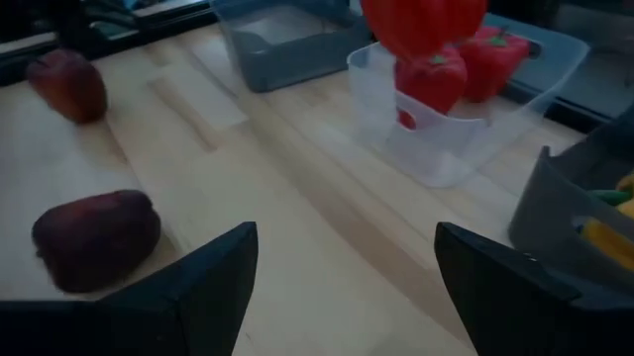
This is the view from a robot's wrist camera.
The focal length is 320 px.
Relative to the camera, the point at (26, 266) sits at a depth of 25.4 cm.
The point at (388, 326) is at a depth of 21.1 cm.
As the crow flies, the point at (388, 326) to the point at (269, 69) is 31.3 cm.
